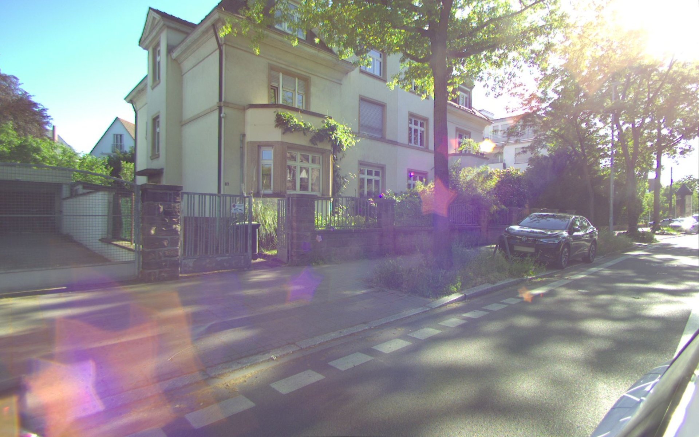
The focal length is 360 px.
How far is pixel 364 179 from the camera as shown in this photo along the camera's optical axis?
18.4 m

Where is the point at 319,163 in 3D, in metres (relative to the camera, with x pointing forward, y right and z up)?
(14.74, -1.04, 2.01)

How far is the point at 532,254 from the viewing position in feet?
31.8

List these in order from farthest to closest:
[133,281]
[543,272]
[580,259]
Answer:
[580,259] → [543,272] → [133,281]

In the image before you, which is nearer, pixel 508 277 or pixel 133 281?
pixel 133 281

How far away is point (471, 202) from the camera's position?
1643 cm

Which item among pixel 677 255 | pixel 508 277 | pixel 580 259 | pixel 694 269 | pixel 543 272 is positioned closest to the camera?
pixel 508 277

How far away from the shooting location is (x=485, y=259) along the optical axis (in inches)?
342

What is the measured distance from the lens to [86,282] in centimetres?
633

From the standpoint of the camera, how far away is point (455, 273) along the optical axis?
762 cm

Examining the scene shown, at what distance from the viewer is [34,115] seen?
38377mm

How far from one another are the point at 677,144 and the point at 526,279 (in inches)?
1507

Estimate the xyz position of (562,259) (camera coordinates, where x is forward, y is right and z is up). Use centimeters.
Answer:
(1050, 633, -125)

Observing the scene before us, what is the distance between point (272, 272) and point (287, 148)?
669 centimetres

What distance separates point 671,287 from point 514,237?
3.93m

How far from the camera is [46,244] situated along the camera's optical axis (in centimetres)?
1265

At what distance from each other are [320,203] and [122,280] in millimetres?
8585

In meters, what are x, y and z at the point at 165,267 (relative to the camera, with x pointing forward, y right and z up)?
(7.05, -3.50, -1.00)

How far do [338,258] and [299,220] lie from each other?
5.16 feet

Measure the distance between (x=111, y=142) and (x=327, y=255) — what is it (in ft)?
184

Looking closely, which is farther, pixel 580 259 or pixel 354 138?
pixel 354 138

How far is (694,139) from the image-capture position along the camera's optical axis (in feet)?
102

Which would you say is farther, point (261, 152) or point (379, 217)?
point (261, 152)
